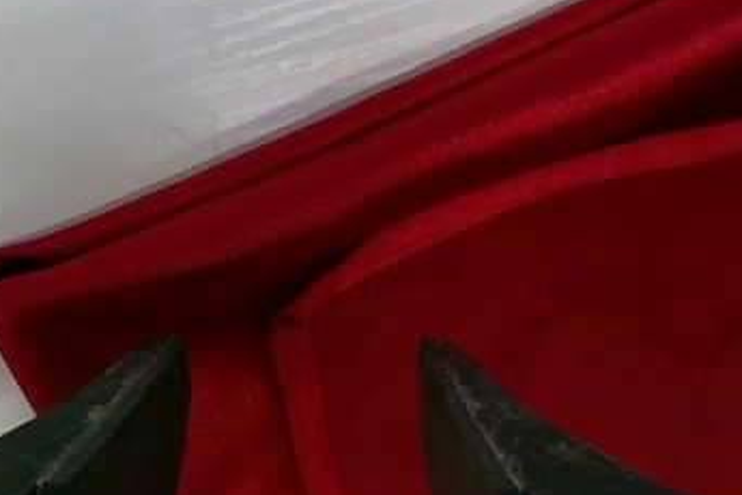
<question>Determine if the red cloth at 661,203 is positioned left of the end effector.</question>
<answer>No.</answer>
<question>please estimate depth for the red cloth at 661,203
Report lengths in millimetres. Roughly is fine.</question>
<answer>196mm.</answer>
